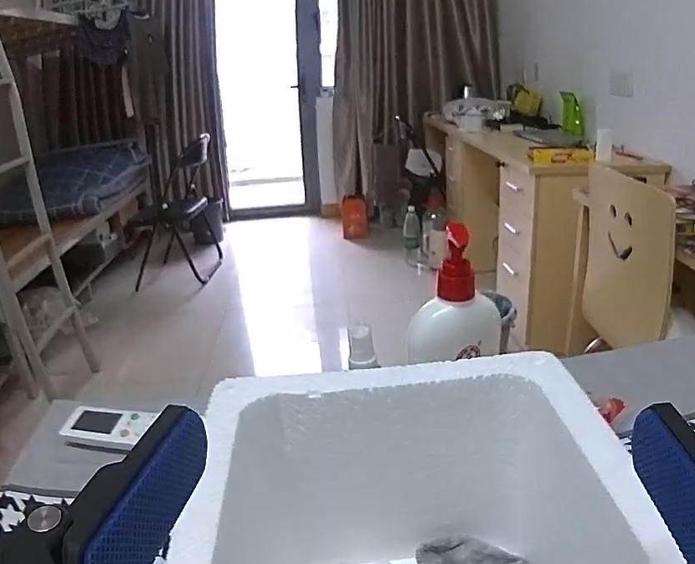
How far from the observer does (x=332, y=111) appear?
11.486 feet

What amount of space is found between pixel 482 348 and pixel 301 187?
3.546 meters

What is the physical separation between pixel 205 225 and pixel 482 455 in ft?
10.105

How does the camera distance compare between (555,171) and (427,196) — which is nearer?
(555,171)

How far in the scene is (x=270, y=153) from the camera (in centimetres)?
371.1

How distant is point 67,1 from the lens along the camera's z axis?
89.66 inches

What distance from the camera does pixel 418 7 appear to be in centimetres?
315.6

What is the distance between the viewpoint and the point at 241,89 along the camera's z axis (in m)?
3.518

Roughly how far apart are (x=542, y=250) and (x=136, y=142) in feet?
9.184

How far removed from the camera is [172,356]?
2.060 metres

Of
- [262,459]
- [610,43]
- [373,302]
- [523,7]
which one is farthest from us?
[523,7]

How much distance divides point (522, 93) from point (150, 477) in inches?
114.67

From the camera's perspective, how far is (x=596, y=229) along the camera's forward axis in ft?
3.649

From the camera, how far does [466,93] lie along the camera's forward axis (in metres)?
3.118

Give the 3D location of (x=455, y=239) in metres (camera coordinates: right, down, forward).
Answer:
(0.073, -0.029, 0.344)

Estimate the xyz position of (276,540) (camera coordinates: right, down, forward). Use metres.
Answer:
(-0.040, 0.135, 0.244)

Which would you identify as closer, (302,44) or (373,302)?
(373,302)

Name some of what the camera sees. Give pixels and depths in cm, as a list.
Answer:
- lotion bottle (454,320): 35.9 cm
- white foam box (414,521): 28.0 cm
